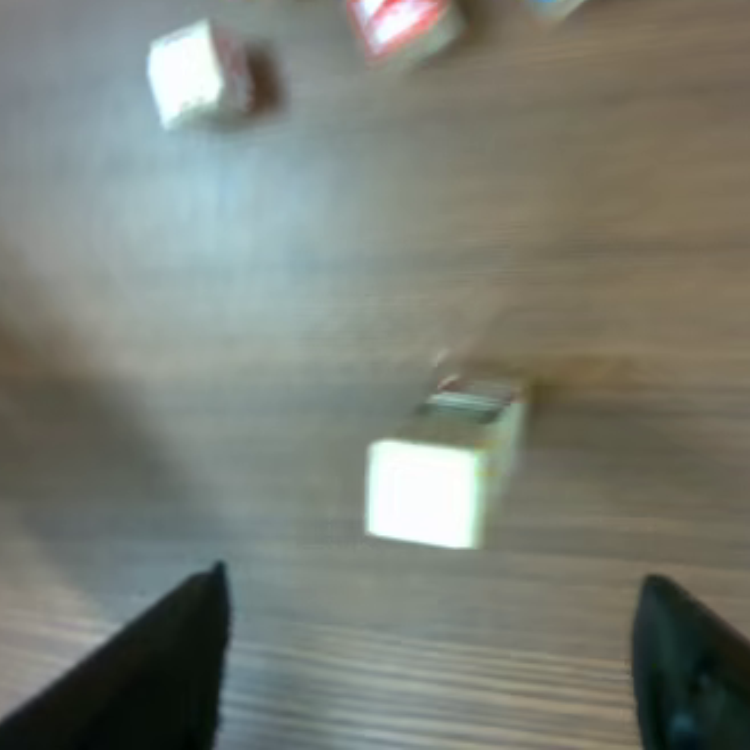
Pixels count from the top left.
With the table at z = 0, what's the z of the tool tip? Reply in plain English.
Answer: The tool tip's height over the table is 23.2 cm.
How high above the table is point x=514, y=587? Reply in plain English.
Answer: Relative to the table, the height of point x=514, y=587 is 0.0 cm.
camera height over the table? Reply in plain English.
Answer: The lens's height over the table is 31.9 cm.
